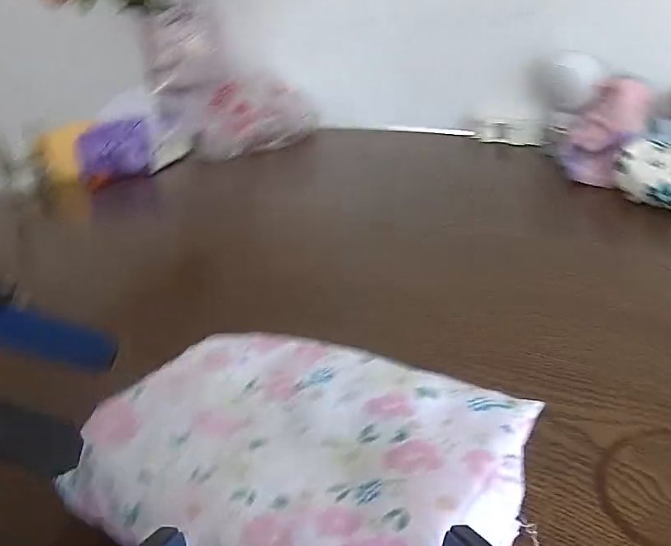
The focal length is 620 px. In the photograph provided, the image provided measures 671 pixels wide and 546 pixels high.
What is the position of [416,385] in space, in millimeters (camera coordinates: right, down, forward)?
(30, 41, 224)

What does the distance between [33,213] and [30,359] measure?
43.5 centimetres

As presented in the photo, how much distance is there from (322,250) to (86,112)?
126.9 centimetres

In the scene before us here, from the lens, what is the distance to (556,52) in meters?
0.733

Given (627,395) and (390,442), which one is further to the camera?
(627,395)

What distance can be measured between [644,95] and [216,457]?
594 millimetres

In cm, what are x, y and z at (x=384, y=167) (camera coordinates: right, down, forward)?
(5.6, -12.2, 70.2)

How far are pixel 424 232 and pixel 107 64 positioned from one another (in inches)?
46.04

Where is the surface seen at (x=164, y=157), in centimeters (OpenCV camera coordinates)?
(-23.8, -16.9, 84.2)

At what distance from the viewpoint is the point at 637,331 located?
12.87 inches

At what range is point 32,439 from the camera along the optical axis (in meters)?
0.165

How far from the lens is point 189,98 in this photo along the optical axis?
3.092 feet

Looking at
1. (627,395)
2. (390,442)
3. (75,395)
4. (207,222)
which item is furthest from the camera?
(207,222)

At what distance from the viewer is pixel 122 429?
218 millimetres

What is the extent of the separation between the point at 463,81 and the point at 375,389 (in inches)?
27.76

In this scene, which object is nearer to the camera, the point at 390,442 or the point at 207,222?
the point at 390,442

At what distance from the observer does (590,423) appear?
0.259 meters

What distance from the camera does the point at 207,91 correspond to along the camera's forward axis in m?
0.978

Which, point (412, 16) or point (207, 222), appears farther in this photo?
point (412, 16)

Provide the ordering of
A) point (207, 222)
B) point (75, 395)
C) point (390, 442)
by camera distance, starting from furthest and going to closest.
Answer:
point (207, 222)
point (75, 395)
point (390, 442)

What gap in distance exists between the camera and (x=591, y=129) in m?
0.623

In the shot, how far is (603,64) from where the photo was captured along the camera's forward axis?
700mm

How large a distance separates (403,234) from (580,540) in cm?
32.2
